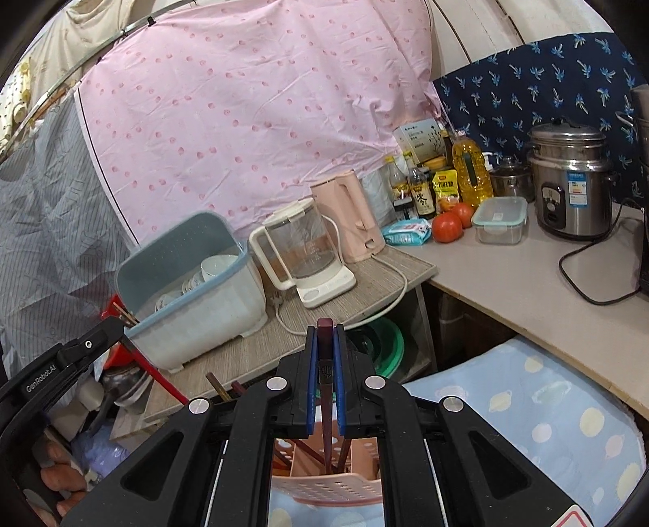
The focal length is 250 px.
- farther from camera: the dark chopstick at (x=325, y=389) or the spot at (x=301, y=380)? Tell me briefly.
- That's the dark chopstick at (x=325, y=389).
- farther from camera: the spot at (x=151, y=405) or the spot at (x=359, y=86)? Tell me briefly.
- That's the spot at (x=359, y=86).
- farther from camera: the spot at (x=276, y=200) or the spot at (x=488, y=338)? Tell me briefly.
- That's the spot at (x=276, y=200).
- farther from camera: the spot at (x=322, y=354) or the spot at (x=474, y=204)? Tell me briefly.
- That's the spot at (x=474, y=204).
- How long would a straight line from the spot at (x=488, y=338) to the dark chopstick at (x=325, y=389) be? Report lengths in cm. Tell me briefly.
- Looks like 64.0 centimeters.
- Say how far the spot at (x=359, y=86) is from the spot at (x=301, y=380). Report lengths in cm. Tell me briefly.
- Approximately 97.2 centimeters.
